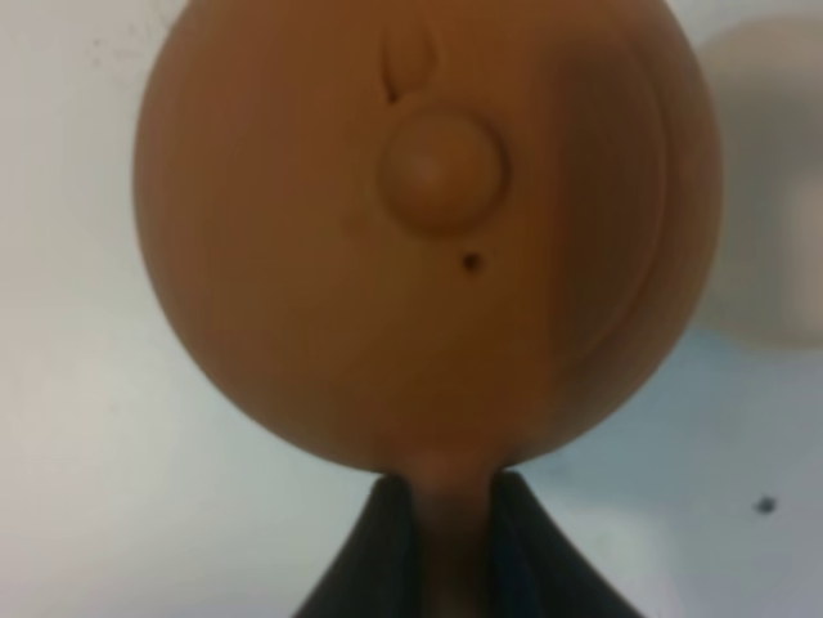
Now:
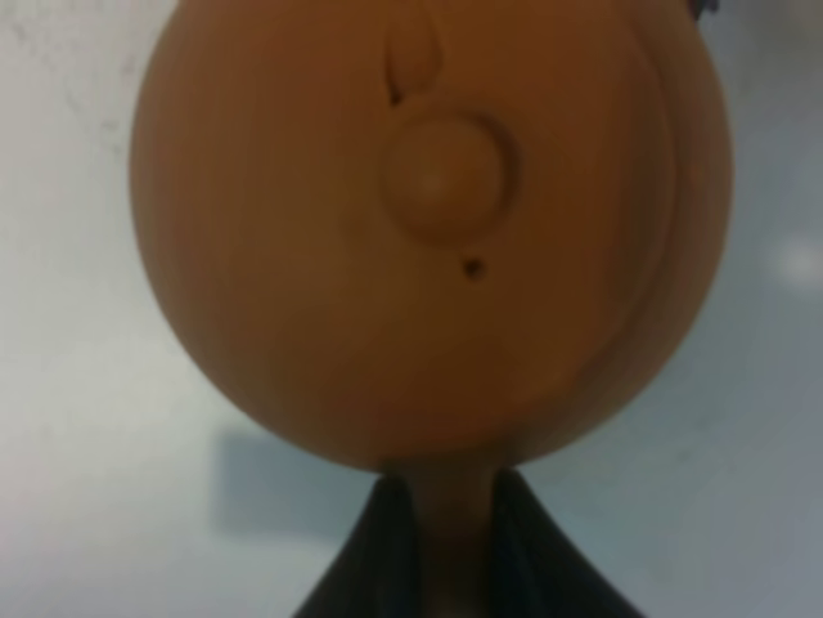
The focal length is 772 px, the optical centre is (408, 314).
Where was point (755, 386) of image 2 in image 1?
[628, 516]
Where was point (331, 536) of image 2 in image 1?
hidden
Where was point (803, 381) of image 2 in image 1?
[656, 516]
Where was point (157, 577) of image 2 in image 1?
[245, 598]
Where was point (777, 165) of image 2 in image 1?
[652, 386]
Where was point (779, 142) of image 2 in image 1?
[655, 373]
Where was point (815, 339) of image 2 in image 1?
[666, 492]
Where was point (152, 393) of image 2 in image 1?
[262, 479]
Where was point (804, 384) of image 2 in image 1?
[657, 518]
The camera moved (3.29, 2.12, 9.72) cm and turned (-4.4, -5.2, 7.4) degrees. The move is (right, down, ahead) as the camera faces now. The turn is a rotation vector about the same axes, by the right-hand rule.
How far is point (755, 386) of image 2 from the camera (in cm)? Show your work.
Same point in image 1: (628, 516)
Lens distortion: small
With the camera's turn undone = (628, 516) rotated by (4.4, 5.2, -7.4) degrees = (723, 424)
Disparity in y = 424 − 386 = 38 px
Pixels from centre = 424 − 314 = 110 px
Depth = (focal length × move down − pixels from centre × move ahead) ÷ disparity = (772 × 2.12 − 110 × 9.72) ÷ 38 = (1636.64 − 1069.2) ÷ 38 = 567.44 ÷ 38 = 14.9 cm
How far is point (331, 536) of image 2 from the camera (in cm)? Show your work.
Same point in image 1: hidden, so can't triangulate
Depth ≈ 16.0 cm
